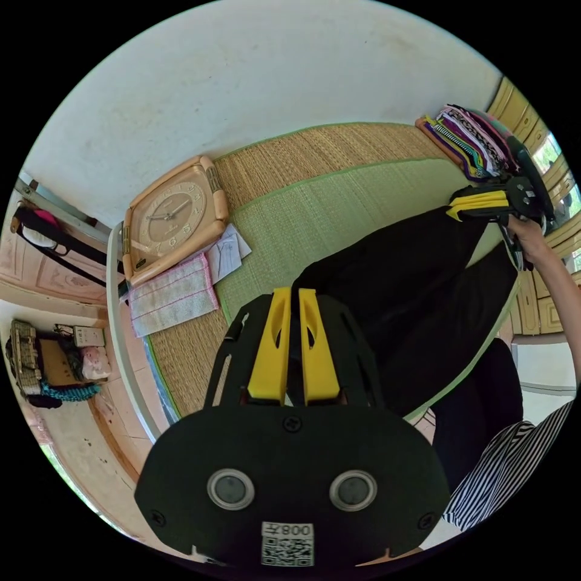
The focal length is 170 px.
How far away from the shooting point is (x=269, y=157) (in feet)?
1.686

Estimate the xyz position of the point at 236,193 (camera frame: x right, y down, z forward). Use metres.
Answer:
(-0.193, -0.353, 0.498)

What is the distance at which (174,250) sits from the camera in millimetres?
405

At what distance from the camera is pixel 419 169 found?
49.6 centimetres

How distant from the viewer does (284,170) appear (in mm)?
503

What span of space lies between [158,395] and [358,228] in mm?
857

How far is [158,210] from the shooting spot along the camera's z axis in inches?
18.40

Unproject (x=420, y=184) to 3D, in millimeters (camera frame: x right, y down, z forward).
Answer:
(518, -455, 483)

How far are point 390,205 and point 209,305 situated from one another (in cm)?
65.1

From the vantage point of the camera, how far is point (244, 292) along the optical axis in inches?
17.83

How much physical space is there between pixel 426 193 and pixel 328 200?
0.435m

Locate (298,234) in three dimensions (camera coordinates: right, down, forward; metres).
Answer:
(0.015, -0.179, 0.469)

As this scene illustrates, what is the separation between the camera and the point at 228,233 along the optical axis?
1.557ft

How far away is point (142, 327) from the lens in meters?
0.426

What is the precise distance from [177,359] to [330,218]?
25.02 inches

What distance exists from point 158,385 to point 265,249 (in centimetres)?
57.8

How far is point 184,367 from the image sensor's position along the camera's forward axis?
427 mm

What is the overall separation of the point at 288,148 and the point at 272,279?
0.542 m
